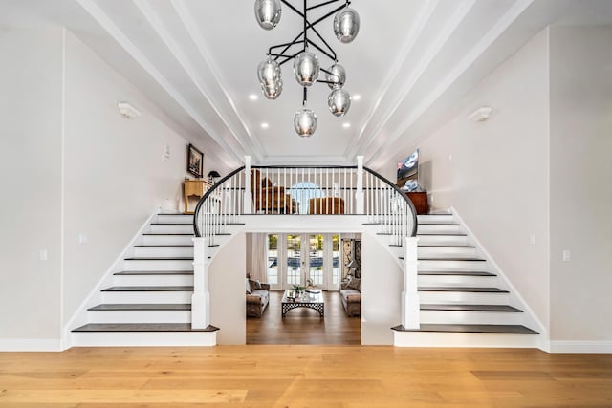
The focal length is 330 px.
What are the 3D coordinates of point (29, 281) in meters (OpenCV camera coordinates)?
(-2.77, 0.78, 3.30)

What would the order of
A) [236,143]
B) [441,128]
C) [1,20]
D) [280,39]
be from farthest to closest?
[236,143] → [441,128] → [280,39] → [1,20]

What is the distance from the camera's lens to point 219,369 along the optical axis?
2922 mm

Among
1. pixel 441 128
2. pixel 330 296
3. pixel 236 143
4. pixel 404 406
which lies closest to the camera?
pixel 404 406

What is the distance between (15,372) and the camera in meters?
2.82

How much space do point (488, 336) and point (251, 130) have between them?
6.64 metres

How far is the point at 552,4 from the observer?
293 centimetres

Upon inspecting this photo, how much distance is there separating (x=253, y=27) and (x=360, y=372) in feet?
12.9

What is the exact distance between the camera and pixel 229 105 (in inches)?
247

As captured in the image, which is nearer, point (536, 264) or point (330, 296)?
point (536, 264)

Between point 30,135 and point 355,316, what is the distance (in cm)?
677

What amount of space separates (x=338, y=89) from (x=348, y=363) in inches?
99.4

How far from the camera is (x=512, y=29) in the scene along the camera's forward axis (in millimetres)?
3322

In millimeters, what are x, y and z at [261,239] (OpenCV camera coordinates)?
(-1553, 1236, 11492)

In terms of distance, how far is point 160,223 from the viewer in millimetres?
5656

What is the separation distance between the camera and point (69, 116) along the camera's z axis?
11.4ft

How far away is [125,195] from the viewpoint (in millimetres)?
4754

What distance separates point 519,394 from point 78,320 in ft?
13.9

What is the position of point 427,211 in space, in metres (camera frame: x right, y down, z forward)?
(2.63, 0.17, 7.11)

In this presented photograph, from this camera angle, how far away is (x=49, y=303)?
331cm

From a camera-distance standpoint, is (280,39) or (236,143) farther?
(236,143)

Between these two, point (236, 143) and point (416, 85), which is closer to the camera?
point (416, 85)

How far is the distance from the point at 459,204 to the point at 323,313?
13.1 feet
